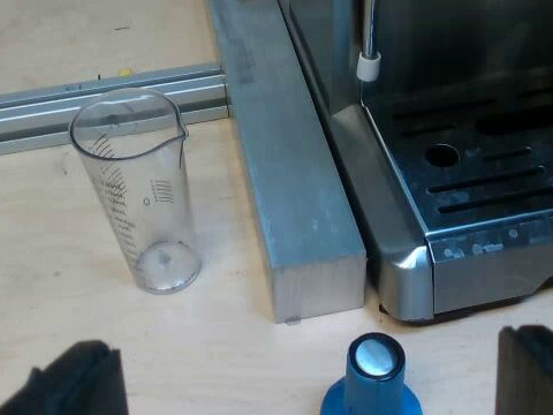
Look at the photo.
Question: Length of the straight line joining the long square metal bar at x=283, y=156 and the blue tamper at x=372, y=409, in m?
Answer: 0.162 m

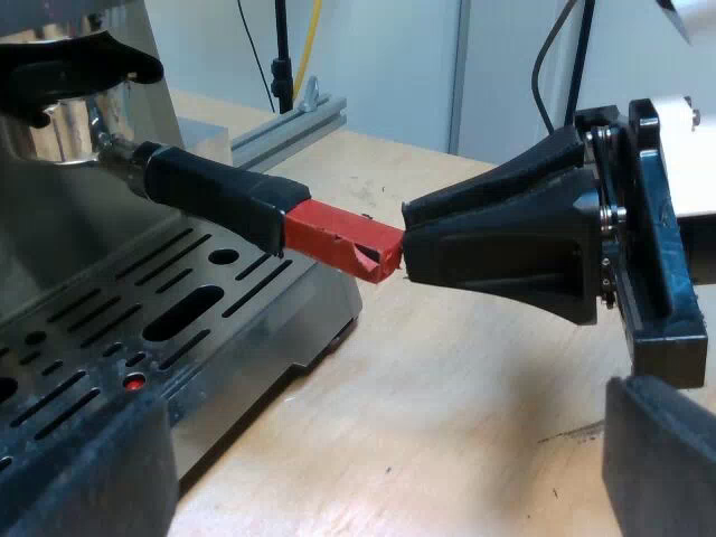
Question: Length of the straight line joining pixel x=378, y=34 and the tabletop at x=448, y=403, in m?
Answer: 1.005 m

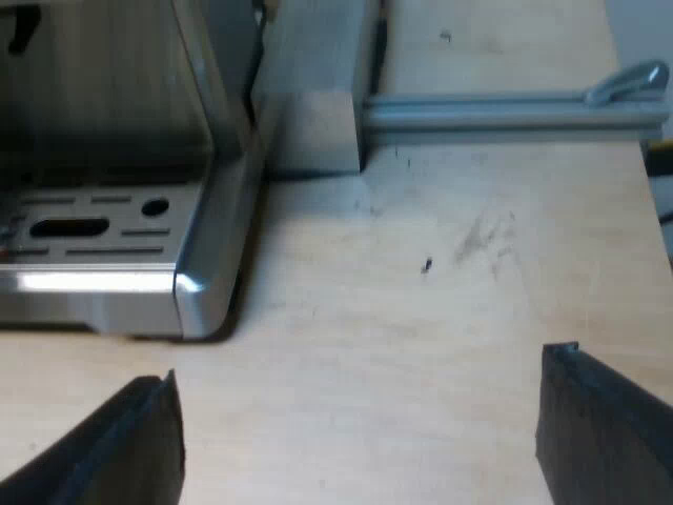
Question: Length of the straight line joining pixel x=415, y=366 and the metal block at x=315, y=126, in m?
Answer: 0.202 m

